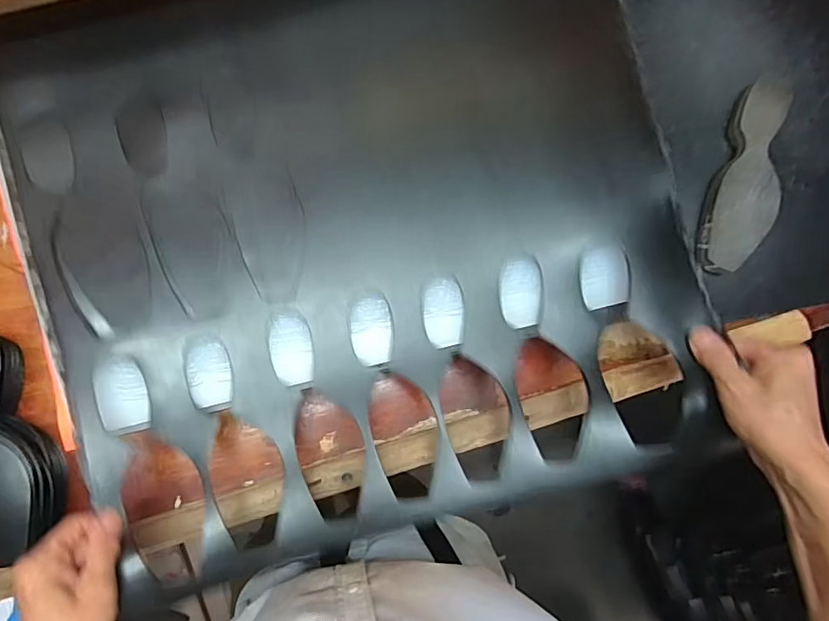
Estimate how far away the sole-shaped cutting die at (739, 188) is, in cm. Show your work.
Edges: (780, 77), (720, 274)
Real size ≈ 22.2 cm
Size in pixels = √((780 - 720)² + (274 - 77)²) = 206 px
Focal length ≈ 510 px
Depth = focal length · real size / size in pixels = 510 · 22.2 / 206 = 55.0 cm
